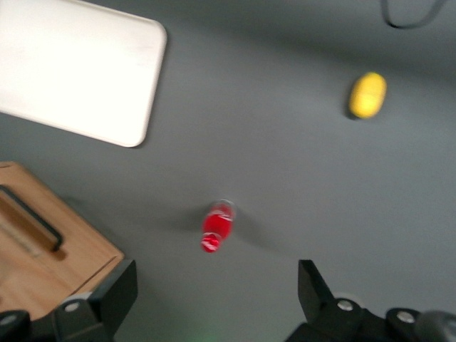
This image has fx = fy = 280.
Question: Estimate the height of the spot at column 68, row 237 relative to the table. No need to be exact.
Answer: It's 79 millimetres up.

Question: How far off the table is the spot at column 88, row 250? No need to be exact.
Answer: Its height is 69 millimetres.

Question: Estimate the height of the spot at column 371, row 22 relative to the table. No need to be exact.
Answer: It's 0 millimetres up.

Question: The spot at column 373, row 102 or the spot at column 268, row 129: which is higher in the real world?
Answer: It's the spot at column 373, row 102.

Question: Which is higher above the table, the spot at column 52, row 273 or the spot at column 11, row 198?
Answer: It's the spot at column 52, row 273.

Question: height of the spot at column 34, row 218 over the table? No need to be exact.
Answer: Its height is 132 millimetres.

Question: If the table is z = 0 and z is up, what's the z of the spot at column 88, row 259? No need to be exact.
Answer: It's 90 millimetres up.

